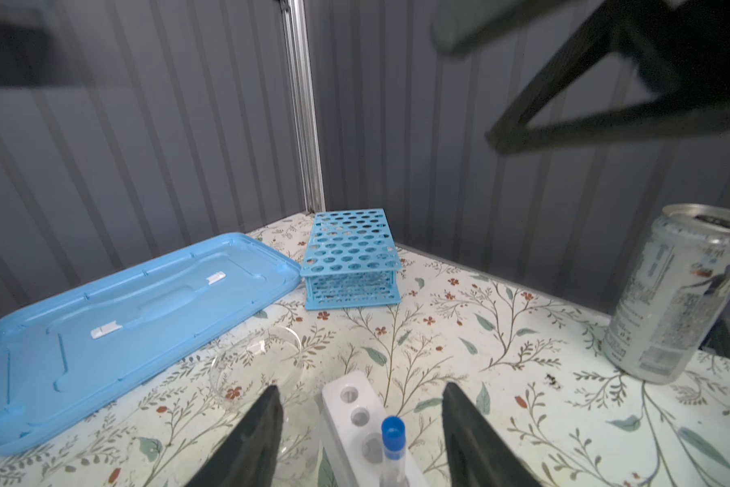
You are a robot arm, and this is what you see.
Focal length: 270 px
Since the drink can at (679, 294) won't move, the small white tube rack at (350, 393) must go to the right in the image to meet it.
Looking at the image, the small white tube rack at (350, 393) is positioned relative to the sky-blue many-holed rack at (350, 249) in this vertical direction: down.
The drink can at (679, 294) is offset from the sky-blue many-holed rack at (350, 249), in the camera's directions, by 10.7 inches to the right, 1.2 inches down and 6.7 inches back.
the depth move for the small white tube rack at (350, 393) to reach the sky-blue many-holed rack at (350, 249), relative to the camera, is farther
